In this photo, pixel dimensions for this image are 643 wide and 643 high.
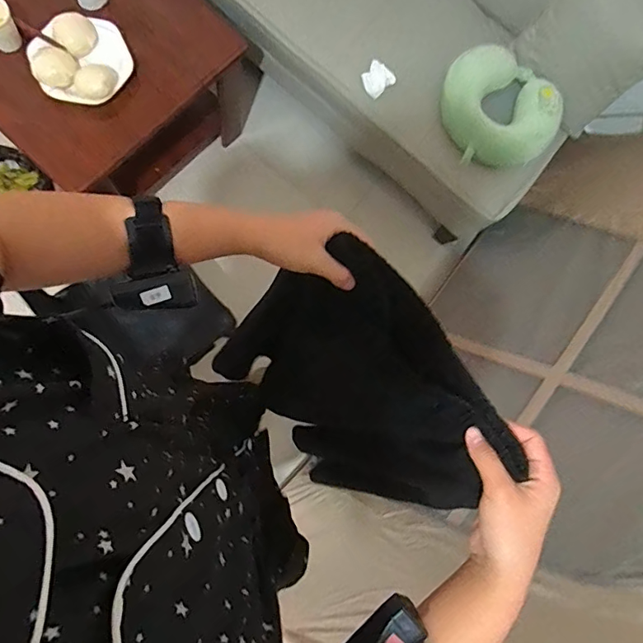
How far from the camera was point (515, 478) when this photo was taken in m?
0.39

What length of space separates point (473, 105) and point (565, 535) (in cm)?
92.5

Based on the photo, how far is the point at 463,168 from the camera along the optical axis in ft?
3.85

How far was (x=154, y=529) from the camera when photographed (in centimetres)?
23.2

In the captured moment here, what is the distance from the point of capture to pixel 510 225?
1.36 m

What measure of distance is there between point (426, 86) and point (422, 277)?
1.808ft

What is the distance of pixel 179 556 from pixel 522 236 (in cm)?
130.9

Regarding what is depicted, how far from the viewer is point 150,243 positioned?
1.336 feet

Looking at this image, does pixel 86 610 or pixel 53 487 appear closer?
pixel 86 610

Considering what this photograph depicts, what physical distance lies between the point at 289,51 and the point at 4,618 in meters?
1.39

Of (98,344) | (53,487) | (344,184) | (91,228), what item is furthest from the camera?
(344,184)

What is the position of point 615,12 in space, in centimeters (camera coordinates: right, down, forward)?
(64.6, -67.9, 104.2)

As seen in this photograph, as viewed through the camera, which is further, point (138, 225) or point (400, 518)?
point (400, 518)

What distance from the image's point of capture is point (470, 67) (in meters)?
1.13

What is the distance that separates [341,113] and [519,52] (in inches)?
19.24

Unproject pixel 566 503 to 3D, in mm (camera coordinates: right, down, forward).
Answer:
(445, 330, 859)

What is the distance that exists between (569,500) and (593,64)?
39.06 inches

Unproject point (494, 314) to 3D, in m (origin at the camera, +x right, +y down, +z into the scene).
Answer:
(0.461, -0.019, 1.266)

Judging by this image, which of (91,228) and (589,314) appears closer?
(91,228)

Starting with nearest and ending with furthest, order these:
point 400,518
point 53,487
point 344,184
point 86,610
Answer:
point 86,610 < point 53,487 < point 400,518 < point 344,184

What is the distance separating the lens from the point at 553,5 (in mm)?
1088

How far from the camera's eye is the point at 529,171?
45.84 inches

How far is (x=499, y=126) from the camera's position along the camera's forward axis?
1.11 m
